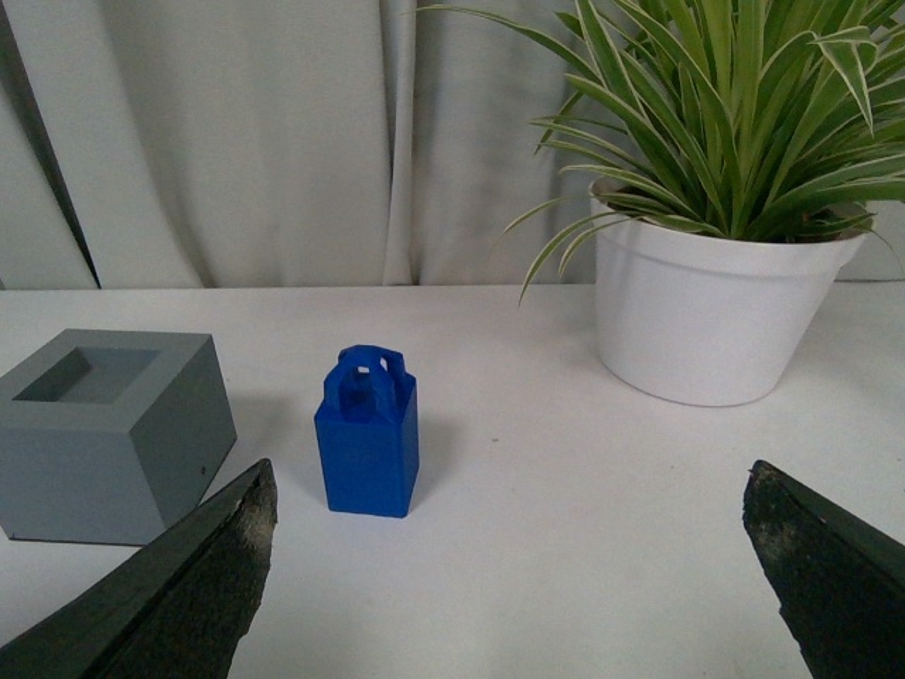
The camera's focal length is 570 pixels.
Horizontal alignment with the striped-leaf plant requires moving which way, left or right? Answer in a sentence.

To line up with the striped-leaf plant, the gripper must shift right.

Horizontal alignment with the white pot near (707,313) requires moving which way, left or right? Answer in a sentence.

To line up with the white pot, the gripper must shift right.

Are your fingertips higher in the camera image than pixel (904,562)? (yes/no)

Yes.

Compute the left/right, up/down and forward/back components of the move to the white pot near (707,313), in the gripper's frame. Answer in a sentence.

Measured from the fingertips in the gripper's frame, the white pot near (707,313) lies 16 centimeters right, 9 centimeters down and 25 centimeters forward.

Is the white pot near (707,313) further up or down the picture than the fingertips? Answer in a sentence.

In the picture, the white pot near (707,313) appears further up.

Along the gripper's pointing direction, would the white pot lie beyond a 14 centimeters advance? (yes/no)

yes

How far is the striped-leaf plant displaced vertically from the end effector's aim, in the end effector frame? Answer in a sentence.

In the tool frame, the striped-leaf plant's up/down displacement from the approach line is 2 centimeters up.

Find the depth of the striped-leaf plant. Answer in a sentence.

The striped-leaf plant has a depth from the camera of 34 centimeters.

